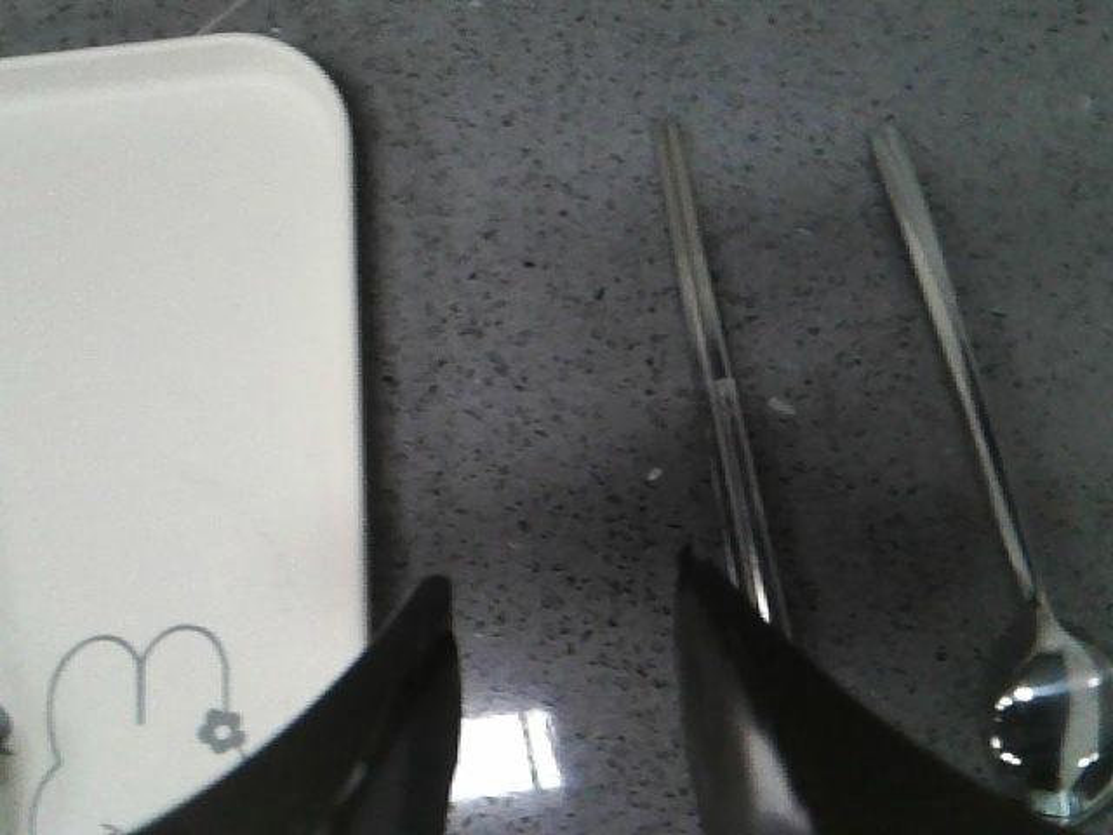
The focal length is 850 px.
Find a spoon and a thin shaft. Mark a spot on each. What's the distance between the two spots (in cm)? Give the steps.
Spoon: pixel (1053, 717), depth ~ 21.1 cm
Thin shaft: pixel (906, 195), depth ~ 23.3 cm
Gap across the image ~ 13.5 cm
Depth gap = 23.3 - 21.1 = 2.2 cm
Distance = sqrt(gap across the image**2 + depth gap**2) = sqrt(13.5**2 + 2.2**2) = 13.7 cm
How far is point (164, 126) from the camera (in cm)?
24.5
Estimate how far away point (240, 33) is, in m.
0.237
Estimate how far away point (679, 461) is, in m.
0.227
